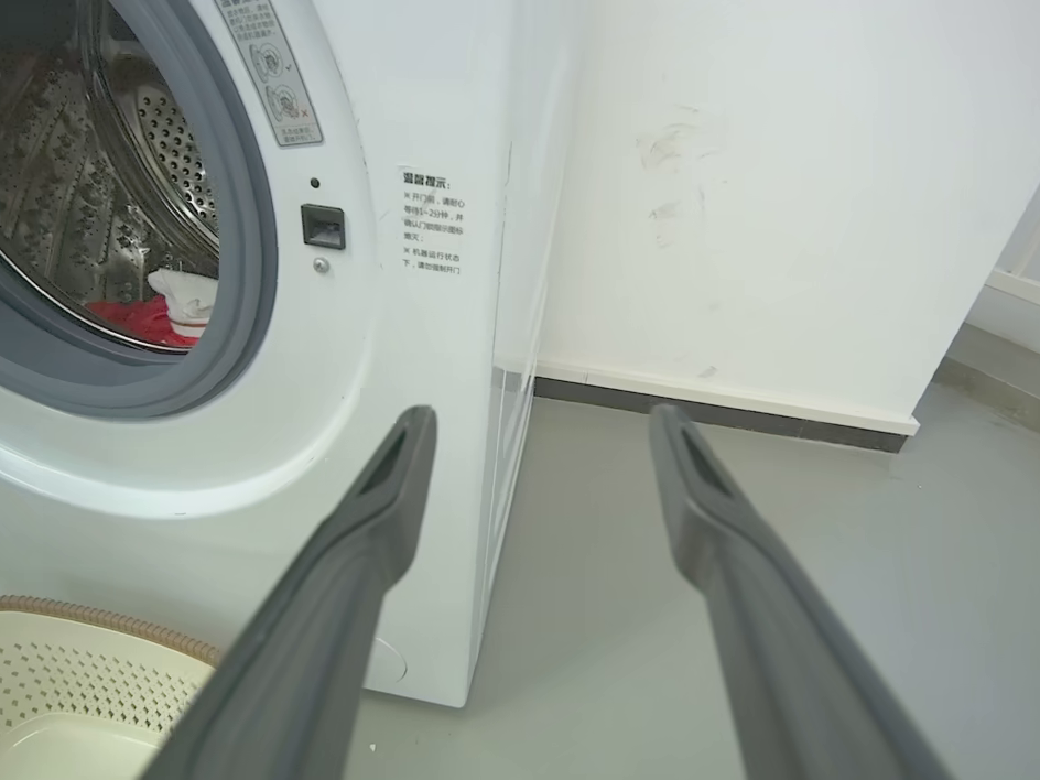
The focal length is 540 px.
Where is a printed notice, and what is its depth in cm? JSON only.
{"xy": [435, 210], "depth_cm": 26.1}
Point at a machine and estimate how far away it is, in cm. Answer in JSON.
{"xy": [112, 271], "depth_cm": 62.4}
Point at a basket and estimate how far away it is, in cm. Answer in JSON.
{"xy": [30, 701], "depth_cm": 47.4}
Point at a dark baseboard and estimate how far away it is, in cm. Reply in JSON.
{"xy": [559, 389], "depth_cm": 102.7}
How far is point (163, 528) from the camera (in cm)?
42.5
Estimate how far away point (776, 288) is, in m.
0.856
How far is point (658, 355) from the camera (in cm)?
95.1
